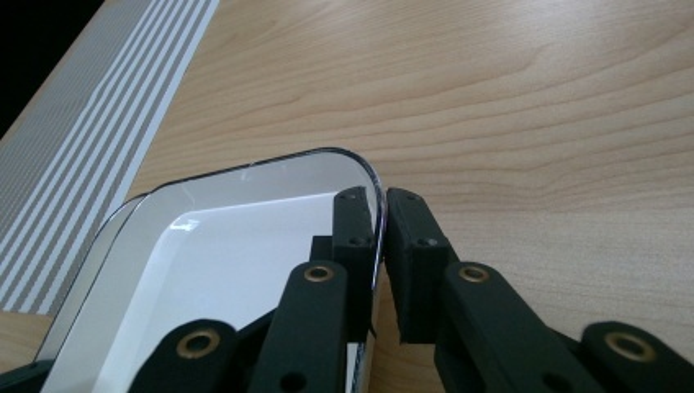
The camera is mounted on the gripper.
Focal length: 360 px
I'd like to know the distance between pixel (339, 292) and the grey-and-white striped placemat at (99, 105). (in millimeters)
Answer: 405 mm
Tell me: the grey-and-white striped placemat at (99, 105) or pixel (175, 249), which is nearer the camera?
Answer: pixel (175, 249)
Estimate the distance from the camera to pixel (604, 166). (in millimeters)
Answer: 127 mm
How far does pixel (434, 234) lie from the point of view of this shot in millimeters?
Answer: 78 mm
I need to know which is nearer the camera, pixel (135, 274) or pixel (146, 92).
Answer: pixel (135, 274)
what depth is pixel (339, 292) at
(in millimeters)
Answer: 64 mm
